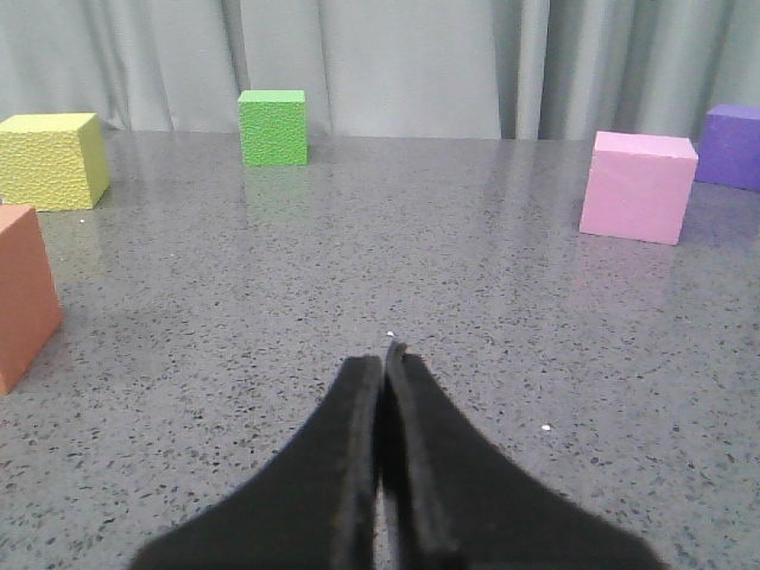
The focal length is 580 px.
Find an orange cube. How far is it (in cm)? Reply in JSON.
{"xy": [30, 309], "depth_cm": 26.3}
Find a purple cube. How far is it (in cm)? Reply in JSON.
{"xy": [729, 147], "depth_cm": 50.3}
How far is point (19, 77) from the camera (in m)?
0.663
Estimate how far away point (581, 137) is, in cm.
68.5
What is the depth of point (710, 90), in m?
0.685
